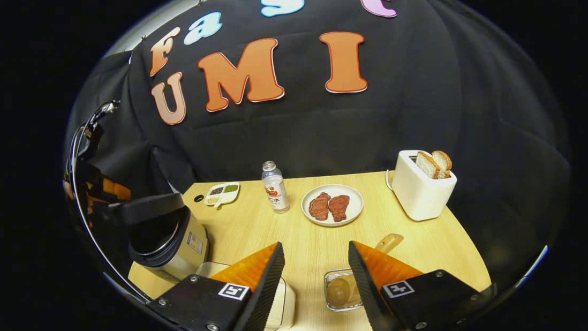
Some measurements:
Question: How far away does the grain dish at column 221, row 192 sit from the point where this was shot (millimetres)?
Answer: 701 millimetres

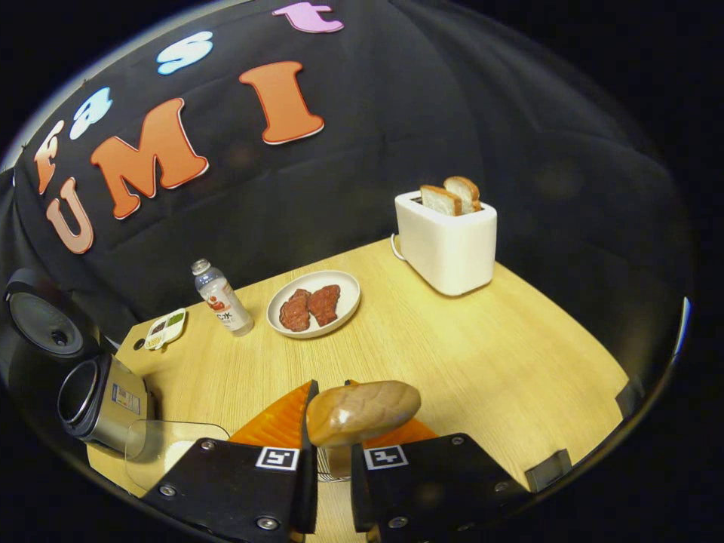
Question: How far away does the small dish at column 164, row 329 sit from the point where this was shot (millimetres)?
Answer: 496 millimetres

